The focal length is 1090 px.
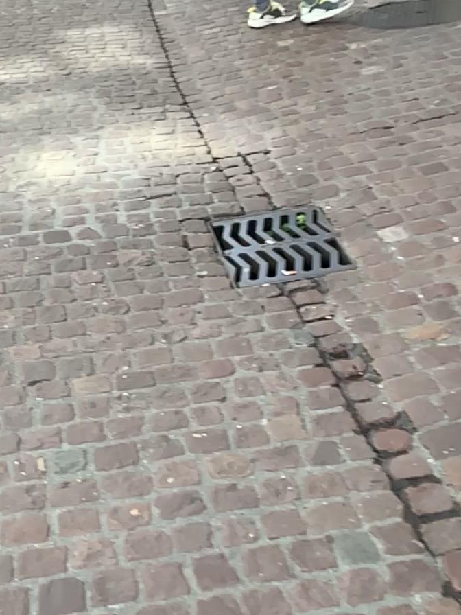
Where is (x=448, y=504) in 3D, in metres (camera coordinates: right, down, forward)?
(0.44, 0.40, 2.26)

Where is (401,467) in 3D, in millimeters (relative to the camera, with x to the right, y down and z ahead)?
(369, 346, 2382)

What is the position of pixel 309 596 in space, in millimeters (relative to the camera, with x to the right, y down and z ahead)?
(146, 537, 2047)

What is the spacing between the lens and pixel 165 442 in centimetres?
250

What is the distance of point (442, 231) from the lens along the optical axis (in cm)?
339

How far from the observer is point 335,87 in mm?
4731

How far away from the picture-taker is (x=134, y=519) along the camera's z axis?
2261 millimetres

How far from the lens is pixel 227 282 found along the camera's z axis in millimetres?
3237

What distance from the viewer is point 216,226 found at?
11.8ft

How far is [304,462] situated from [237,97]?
2.66m

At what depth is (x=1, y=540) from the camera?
221cm

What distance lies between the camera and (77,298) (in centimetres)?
316

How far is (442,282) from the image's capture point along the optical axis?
10.2 ft
